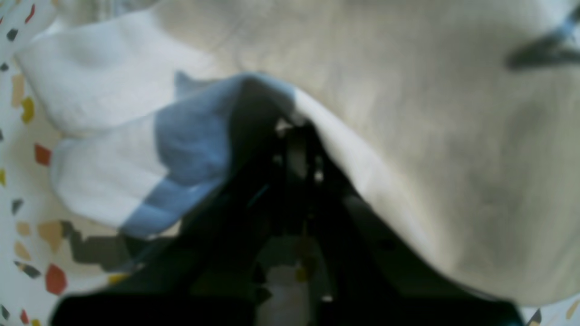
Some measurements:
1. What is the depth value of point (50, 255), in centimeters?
11.2 cm
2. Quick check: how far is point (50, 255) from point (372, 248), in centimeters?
14.4 cm
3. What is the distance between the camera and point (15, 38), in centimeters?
11.2 cm
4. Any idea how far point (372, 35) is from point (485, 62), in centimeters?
6.0 cm
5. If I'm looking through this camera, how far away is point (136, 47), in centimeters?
11.4 cm
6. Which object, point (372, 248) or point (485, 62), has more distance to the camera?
point (485, 62)
